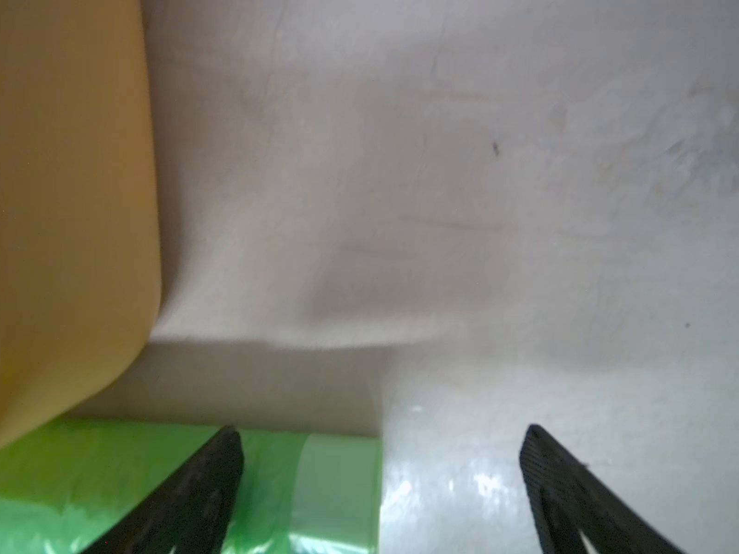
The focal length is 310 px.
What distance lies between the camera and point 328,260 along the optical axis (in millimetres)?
124

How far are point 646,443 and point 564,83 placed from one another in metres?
0.138

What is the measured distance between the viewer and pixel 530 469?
9.1cm

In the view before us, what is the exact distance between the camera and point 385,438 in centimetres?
13.1

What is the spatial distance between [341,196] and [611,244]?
10.7cm

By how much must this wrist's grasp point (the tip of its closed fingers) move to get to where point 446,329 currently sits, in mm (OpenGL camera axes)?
(27, 30, -30)

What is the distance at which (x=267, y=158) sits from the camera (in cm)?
12.1

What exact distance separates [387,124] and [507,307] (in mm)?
82

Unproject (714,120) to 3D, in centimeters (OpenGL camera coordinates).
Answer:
(13.2, 5.6, -11.4)

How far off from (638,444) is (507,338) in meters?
0.067

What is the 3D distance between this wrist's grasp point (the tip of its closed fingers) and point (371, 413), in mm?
34

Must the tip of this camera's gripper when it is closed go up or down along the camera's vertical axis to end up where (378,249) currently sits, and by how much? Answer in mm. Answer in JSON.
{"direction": "up", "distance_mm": 60}

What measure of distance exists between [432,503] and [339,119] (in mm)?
151

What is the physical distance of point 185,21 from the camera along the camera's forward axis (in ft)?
0.390

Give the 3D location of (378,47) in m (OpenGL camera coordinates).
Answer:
(0.003, 0.080, -0.116)

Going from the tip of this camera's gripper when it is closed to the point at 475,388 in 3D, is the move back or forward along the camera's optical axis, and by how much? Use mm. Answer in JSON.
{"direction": "forward", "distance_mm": 31}

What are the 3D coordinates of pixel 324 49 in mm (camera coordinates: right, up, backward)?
(-17, 80, -117)

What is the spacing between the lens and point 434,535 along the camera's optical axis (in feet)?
0.434

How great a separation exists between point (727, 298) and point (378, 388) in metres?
0.141

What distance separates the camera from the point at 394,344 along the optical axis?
126mm

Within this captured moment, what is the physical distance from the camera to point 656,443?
0.401 ft

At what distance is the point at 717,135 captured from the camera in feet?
0.375
